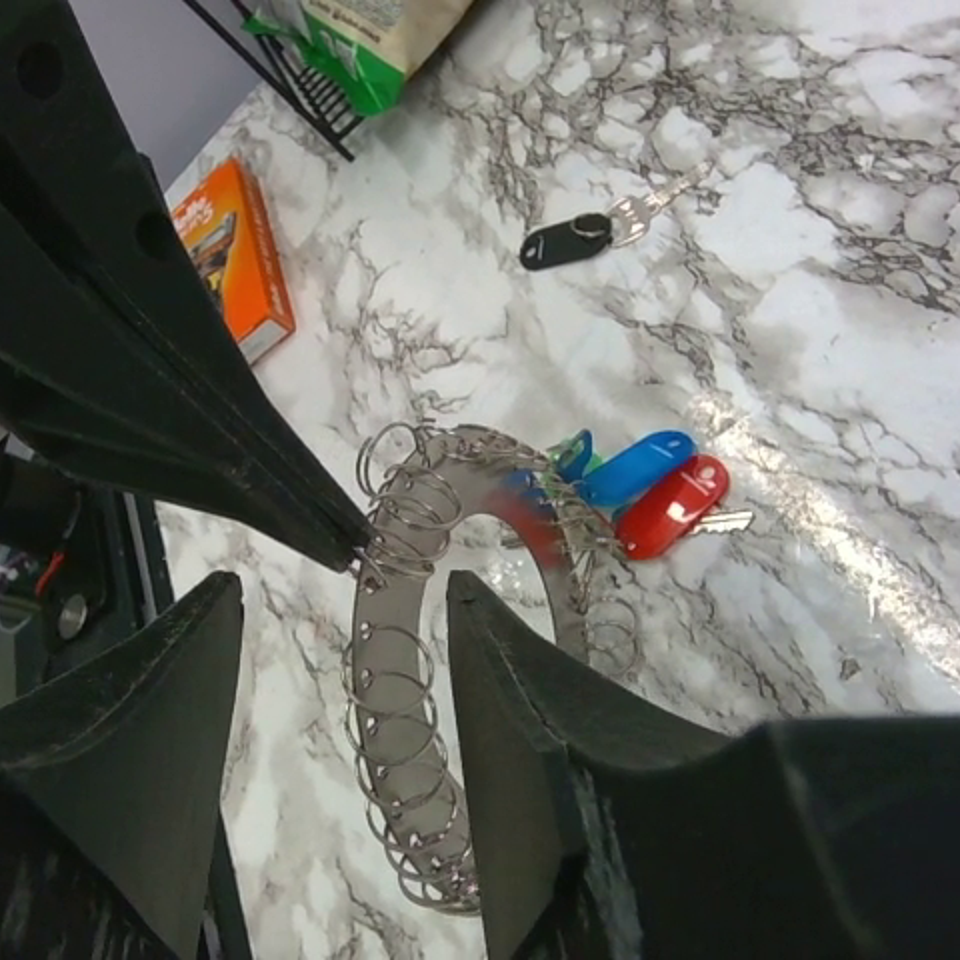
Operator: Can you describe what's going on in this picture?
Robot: Dark gripper fingers reach over a white and grey marble-patterned surface, close to a curved greyish band lined with metal rings. Keys with coloured plastic tags lie nearby. Towards the back are an orange box, a black wire rack and a bag with a green end.
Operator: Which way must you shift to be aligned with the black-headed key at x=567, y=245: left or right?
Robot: Right.
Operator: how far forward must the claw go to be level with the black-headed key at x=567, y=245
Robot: 24.7 cm.
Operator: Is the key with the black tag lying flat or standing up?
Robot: Lying flat
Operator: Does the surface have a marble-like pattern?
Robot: Yes, white with grey veins
